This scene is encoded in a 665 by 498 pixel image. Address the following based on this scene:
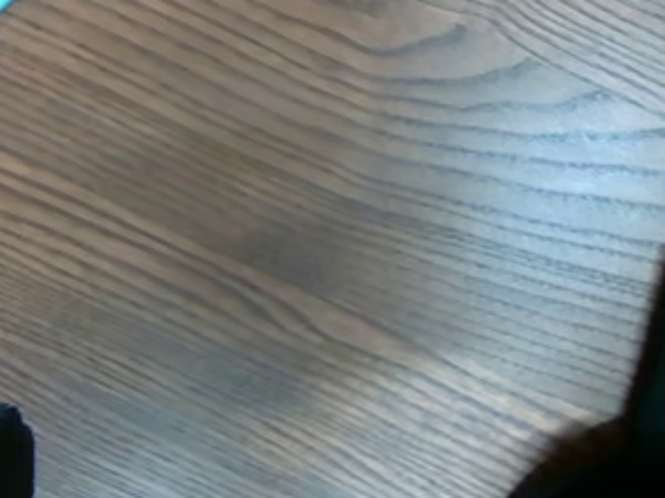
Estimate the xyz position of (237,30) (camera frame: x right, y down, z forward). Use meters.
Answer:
(-0.037, -0.086, 0.287)

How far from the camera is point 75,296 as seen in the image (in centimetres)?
30.4

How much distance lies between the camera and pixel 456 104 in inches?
11.19

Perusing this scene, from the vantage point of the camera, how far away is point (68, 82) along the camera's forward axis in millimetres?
294

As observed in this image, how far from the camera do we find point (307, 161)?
0.955ft

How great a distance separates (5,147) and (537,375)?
0.761 feet

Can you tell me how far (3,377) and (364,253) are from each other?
0.508ft

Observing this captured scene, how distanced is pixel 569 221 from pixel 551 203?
0.01 metres

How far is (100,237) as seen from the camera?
0.987 ft

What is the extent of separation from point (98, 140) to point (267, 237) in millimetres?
77

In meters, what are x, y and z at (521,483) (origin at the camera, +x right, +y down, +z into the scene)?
(0.078, 0.095, 0.301)

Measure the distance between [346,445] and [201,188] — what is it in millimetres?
119

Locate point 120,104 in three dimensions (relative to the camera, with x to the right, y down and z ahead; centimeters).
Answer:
(-8.4, -5.8, 29.4)

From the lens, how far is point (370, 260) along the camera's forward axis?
29.4 cm

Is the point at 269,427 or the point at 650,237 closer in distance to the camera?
the point at 650,237

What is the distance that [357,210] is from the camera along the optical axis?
0.29 meters

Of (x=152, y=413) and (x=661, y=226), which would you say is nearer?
(x=661, y=226)

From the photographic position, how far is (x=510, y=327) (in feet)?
0.96

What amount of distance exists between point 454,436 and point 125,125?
0.18 metres

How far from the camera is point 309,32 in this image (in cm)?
28.5
